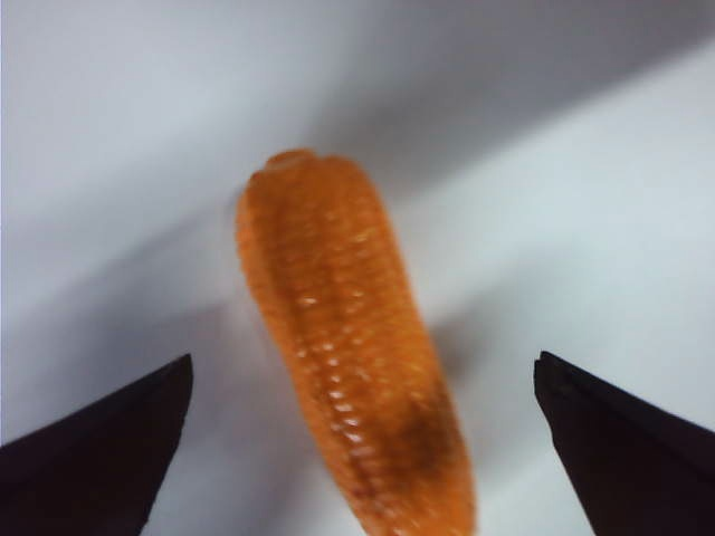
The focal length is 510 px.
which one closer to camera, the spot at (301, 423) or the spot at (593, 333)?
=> The spot at (301, 423), I think.
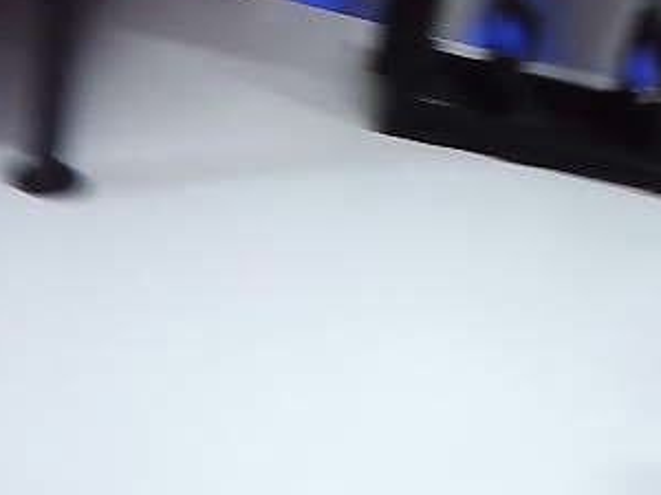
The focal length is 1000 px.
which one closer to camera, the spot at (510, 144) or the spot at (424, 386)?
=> The spot at (424, 386), I think.
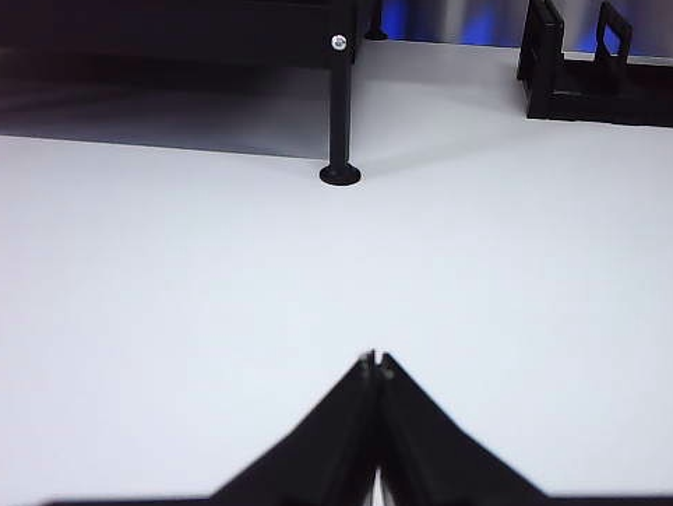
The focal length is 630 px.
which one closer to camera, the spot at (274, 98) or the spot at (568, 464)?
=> The spot at (568, 464), I think.
